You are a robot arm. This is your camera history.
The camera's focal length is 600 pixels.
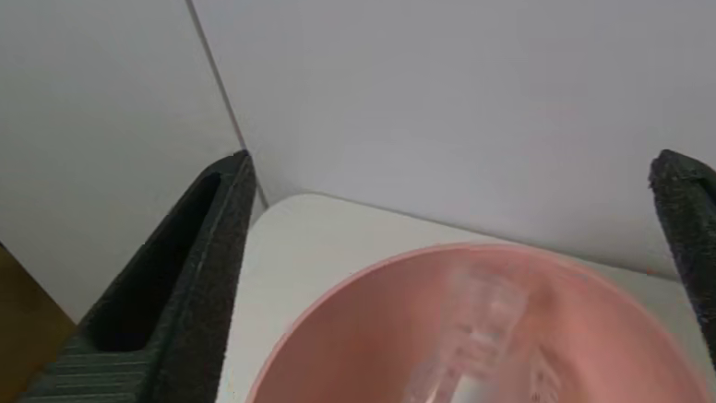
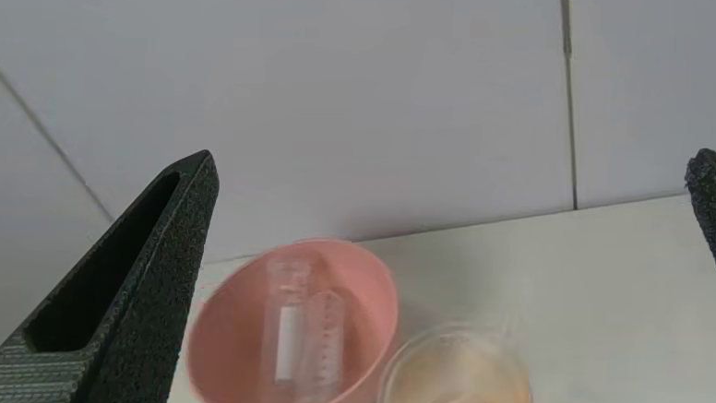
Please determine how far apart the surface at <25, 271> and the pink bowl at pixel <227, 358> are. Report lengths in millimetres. 291 mm
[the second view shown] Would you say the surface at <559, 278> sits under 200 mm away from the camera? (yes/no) no
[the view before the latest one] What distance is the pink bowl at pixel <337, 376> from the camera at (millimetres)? 237 mm
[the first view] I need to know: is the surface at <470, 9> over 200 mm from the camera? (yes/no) yes
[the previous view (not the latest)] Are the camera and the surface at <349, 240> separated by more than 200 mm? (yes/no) yes
